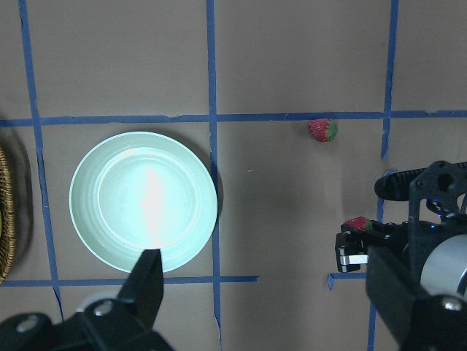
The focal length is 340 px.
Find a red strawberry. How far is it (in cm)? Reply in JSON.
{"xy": [323, 129], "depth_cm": 43.6}
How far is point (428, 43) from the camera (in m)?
0.448
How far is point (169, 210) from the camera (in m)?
0.479
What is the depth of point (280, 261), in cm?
50.4
